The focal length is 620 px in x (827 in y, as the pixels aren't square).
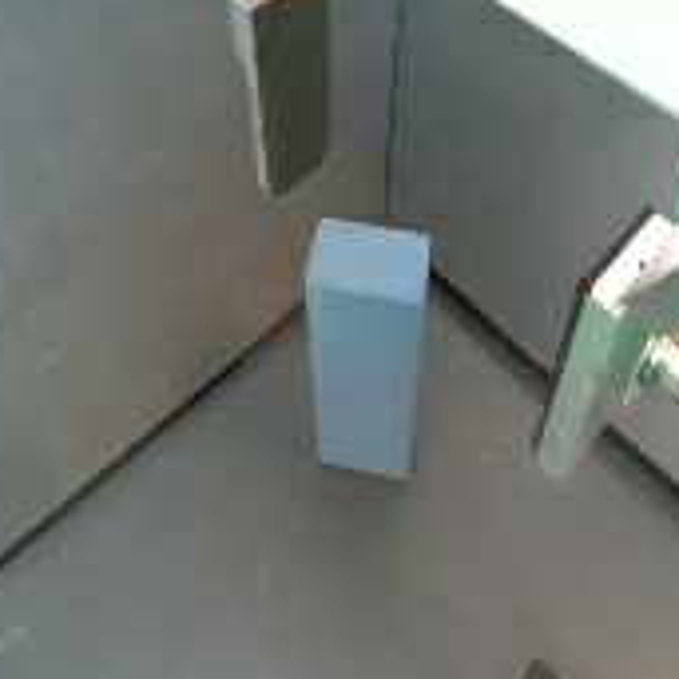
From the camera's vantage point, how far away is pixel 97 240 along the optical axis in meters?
0.330

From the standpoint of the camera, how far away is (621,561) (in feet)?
0.973

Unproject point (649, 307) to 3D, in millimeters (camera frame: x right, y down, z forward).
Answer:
(49, -4, 97)

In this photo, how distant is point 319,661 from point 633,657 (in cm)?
14.5

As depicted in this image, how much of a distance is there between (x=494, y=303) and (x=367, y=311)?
13.4 cm

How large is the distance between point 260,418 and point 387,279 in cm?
12.4

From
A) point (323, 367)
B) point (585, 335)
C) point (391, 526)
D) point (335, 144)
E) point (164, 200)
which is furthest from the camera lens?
point (335, 144)

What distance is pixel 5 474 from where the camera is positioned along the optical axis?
30.6 centimetres

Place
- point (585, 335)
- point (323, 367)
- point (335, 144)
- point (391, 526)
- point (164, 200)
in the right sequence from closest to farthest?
1. point (585, 335)
2. point (323, 367)
3. point (391, 526)
4. point (164, 200)
5. point (335, 144)

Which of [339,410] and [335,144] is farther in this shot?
[335,144]

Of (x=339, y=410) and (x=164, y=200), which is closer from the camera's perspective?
(x=339, y=410)

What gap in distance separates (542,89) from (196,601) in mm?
284

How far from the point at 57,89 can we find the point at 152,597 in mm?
195

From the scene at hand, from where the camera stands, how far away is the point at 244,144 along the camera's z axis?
0.369 metres

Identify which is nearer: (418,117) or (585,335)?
(585,335)

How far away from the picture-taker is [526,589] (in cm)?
29.1

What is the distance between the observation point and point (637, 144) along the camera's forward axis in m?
0.332

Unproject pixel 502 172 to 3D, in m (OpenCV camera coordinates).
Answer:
(0.097, -0.074, 0.372)

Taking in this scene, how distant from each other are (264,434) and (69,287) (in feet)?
0.372

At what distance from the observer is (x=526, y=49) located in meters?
0.371

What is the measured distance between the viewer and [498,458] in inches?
13.02

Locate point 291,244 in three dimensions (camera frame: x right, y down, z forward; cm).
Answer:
(-2.8, -4.2, 38.2)

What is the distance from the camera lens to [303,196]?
38.6 cm
